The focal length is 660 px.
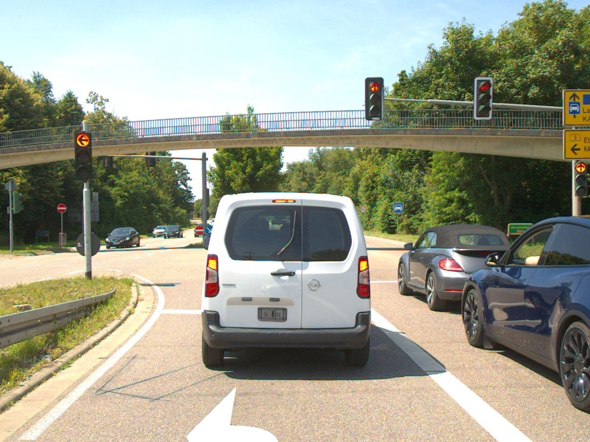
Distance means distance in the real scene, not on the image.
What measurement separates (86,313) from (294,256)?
15.6ft

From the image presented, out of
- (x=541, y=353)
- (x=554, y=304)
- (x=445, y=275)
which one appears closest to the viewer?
(x=554, y=304)

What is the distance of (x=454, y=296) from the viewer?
1123 cm

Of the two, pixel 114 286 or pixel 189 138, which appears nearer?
pixel 114 286

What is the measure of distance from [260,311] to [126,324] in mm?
3904

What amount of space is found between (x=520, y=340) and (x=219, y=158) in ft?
138

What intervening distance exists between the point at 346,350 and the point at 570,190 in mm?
49774

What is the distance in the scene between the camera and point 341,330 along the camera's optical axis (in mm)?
6563

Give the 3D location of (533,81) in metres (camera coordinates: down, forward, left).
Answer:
(-7.69, 38.34, -13.74)

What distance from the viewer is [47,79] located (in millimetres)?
74842

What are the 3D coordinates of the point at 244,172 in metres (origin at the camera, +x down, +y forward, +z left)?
(-3.44, 48.87, 3.75)

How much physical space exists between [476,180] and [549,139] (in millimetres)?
8122

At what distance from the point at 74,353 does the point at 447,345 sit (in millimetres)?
4494

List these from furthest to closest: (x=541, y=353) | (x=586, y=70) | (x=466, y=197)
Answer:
(x=466, y=197) > (x=586, y=70) > (x=541, y=353)

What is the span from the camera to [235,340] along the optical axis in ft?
21.3

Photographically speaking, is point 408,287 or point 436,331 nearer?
point 436,331

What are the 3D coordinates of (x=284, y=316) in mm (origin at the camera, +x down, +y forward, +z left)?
(894, 6535, 100)

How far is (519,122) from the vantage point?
126ft

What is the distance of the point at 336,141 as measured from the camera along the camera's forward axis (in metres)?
37.1

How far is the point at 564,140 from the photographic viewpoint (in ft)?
73.8

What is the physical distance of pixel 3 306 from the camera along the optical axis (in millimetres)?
10774

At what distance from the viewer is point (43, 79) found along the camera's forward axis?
75319 mm

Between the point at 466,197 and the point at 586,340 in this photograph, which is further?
the point at 466,197
